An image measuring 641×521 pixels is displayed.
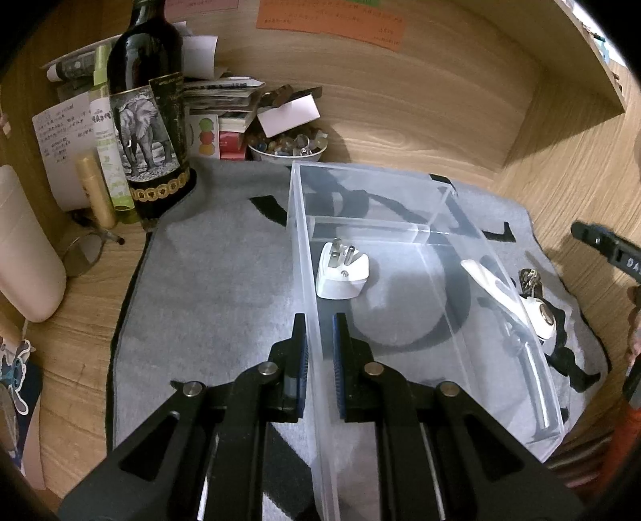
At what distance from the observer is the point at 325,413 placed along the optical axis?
83mm

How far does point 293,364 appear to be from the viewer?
8.0 centimetres

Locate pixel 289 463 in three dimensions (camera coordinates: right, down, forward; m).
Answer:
(-0.020, 0.127, 0.113)

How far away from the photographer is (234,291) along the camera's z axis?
0.618 feet

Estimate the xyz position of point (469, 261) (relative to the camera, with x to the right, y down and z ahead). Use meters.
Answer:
(0.133, 0.002, 0.191)

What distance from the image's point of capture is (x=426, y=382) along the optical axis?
0.162 m

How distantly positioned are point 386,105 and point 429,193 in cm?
20.8

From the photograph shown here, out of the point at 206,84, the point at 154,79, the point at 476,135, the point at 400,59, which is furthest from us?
the point at 476,135

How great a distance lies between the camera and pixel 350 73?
28.2 centimetres

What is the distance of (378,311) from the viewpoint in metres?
0.199

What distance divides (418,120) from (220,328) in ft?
1.353

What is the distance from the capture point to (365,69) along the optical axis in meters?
0.278

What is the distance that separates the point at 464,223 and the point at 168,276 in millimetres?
267

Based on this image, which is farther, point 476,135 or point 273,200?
point 476,135

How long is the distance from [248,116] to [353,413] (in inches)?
11.36

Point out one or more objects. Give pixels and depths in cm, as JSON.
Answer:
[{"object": "grey mat", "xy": [208, 281], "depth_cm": 19.0}]

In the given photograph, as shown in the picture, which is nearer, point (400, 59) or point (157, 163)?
point (157, 163)

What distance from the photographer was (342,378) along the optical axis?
75mm
